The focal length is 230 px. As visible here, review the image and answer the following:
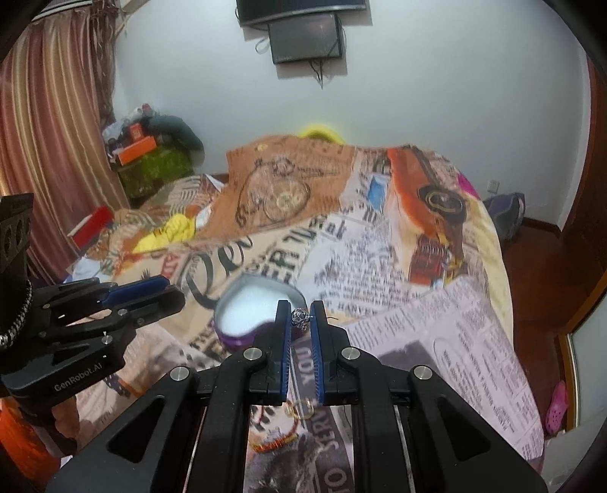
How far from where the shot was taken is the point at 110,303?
12.8 centimetres

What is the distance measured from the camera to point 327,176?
1.965ft

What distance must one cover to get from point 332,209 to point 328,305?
274mm

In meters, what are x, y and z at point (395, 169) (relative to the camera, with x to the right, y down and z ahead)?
(0.309, -0.251, 0.651)

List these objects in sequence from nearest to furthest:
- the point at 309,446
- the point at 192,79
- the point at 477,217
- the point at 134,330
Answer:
1. the point at 134,330
2. the point at 309,446
3. the point at 477,217
4. the point at 192,79

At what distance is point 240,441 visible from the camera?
0.04 m

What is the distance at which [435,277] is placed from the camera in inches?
11.04

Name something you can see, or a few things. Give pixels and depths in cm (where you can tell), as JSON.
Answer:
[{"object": "tin", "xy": [242, 333], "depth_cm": 21.1}, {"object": "small silver earring", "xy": [299, 316], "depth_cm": 23.8}, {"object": "pink shoe", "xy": [557, 402]}, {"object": "wall screen", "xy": [303, 38]}, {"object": "red-gold bracelet", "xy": [275, 443]}, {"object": "gold ring", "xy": [299, 407]}]

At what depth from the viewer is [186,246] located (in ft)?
1.62

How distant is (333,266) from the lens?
0.32 m

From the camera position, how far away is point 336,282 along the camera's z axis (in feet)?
0.99

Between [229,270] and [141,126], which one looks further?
[141,126]

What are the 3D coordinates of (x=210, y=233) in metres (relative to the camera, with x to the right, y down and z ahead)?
(-0.239, -0.047, 0.628)

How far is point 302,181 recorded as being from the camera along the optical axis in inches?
24.34

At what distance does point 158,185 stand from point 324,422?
1406mm

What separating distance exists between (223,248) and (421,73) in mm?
1363

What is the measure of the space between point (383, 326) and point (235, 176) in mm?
609

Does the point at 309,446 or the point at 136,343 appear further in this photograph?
the point at 136,343
